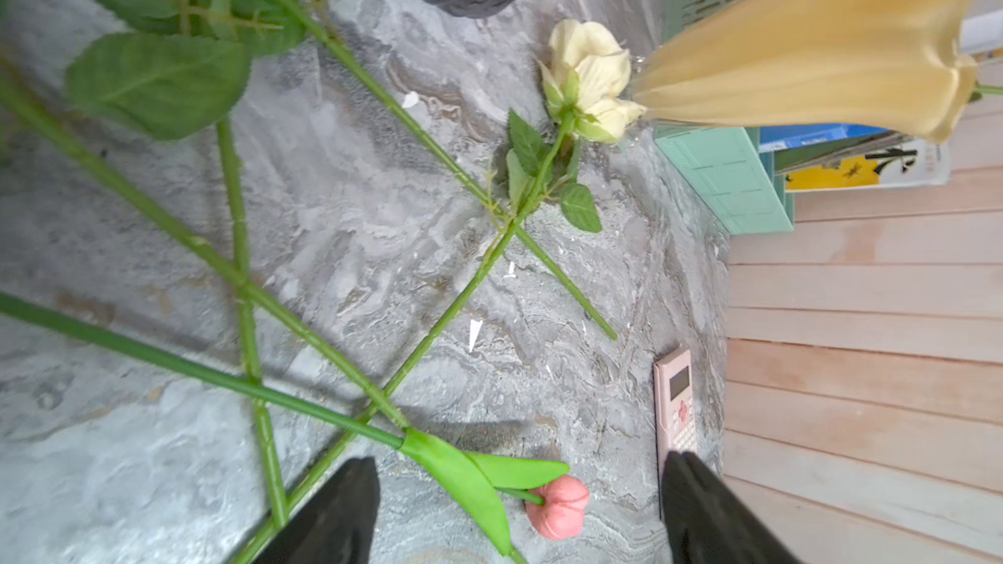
The distance from the camera to the small pink tulip is 259 millimeters.
The small pink tulip is roughly 40 millimeters across.
